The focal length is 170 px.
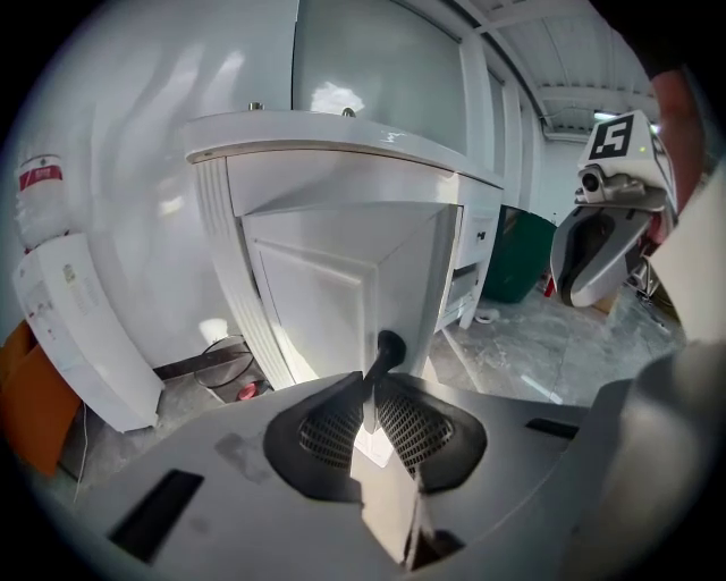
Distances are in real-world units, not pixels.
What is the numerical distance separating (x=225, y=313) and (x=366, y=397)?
0.834 m

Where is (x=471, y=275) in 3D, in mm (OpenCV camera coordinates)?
(489, -73, 723)

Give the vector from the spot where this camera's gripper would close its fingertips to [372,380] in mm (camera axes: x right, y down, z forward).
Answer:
(-4, 4, -8)

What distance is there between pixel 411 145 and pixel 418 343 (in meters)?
0.375

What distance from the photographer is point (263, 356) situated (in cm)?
32.5

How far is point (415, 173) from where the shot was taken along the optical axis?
339mm

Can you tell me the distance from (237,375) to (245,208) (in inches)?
32.88

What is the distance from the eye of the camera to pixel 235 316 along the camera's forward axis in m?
0.265

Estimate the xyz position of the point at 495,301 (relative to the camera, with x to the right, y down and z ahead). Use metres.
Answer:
(0.988, 0.080, 1.131)

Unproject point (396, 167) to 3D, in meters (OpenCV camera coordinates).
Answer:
(0.064, -0.260, 0.311)

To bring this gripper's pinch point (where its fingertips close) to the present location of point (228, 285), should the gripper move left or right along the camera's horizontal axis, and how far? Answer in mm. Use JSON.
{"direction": "left", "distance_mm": 236}

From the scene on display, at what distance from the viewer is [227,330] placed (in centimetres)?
67.5

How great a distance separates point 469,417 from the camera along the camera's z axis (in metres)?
0.053

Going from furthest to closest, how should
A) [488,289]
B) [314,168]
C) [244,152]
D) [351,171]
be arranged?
1. [488,289]
2. [351,171]
3. [314,168]
4. [244,152]

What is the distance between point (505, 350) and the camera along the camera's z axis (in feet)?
2.471

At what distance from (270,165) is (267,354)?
356mm

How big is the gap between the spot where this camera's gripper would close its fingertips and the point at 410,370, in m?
0.023

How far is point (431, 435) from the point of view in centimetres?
6.5

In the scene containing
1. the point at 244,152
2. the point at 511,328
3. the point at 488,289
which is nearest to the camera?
the point at 244,152

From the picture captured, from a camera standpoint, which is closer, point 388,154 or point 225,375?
point 388,154

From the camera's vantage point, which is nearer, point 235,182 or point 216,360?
point 235,182

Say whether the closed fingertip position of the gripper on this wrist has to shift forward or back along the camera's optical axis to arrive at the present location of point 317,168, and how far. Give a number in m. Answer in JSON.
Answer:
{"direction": "forward", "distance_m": 0.131}

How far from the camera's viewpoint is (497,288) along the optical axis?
1078mm

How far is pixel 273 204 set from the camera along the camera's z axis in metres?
0.232

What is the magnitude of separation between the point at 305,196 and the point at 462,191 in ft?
1.516

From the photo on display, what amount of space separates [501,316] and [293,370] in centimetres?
127.0

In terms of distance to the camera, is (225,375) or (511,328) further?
(511,328)
